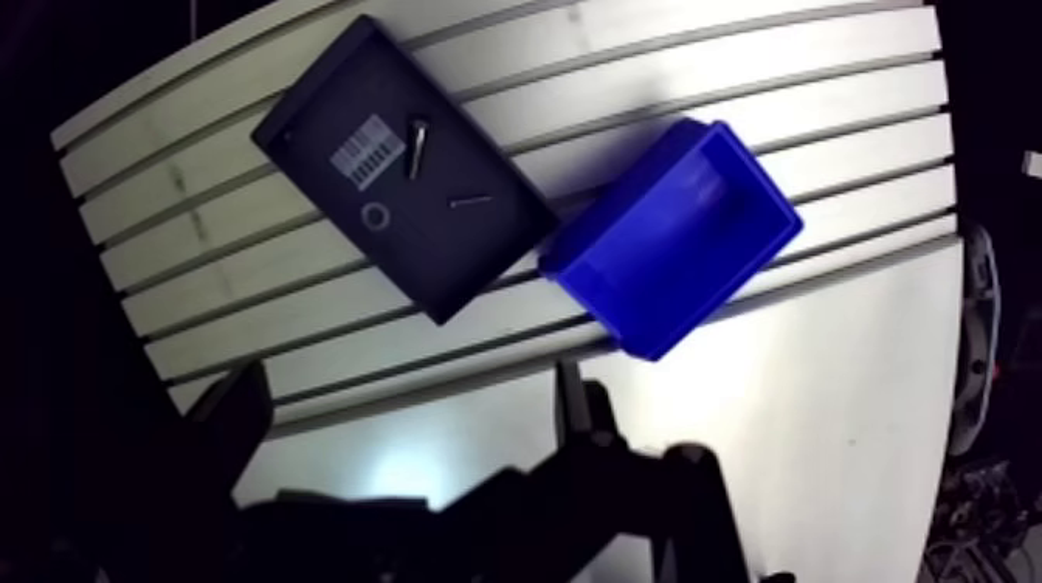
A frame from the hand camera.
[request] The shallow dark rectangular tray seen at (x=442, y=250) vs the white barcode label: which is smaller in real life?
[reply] the white barcode label
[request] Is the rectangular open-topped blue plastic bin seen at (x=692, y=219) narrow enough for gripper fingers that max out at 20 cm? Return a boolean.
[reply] true
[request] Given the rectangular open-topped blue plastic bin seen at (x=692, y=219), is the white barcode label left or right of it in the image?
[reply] left
